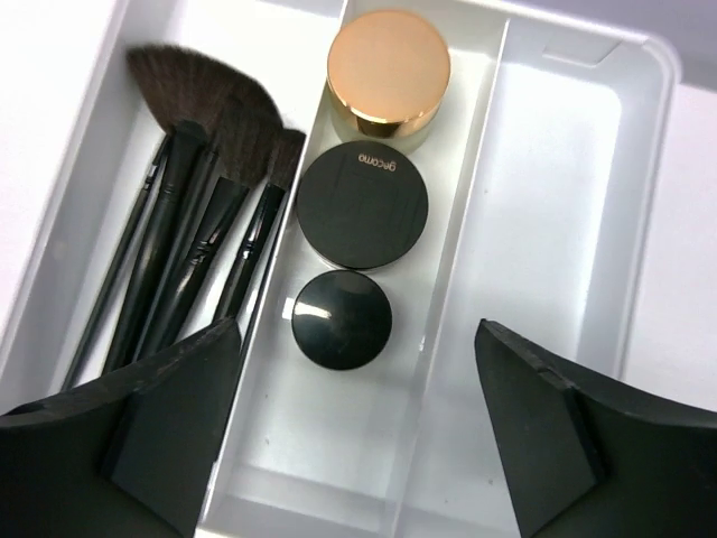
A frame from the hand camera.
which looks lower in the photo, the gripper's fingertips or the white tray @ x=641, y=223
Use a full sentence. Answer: The gripper's fingertips are lower in the photo.
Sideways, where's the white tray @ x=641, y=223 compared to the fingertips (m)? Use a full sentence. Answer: Lining my fingers up with the white tray takes a sideways move of 0.134 metres right.
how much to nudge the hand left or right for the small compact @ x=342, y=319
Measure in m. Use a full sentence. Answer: The side-to-side move that centers the gripper on the small compact @ x=342, y=319 is 0.006 metres left.
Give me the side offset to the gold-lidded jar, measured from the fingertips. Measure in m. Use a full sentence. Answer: For the fingers to line up with the gold-lidded jar, the hand should shift 0.014 metres right.
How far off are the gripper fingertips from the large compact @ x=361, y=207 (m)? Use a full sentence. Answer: The Euclidean distance from the gripper fingertips to the large compact @ x=361, y=207 is 0.076 metres.
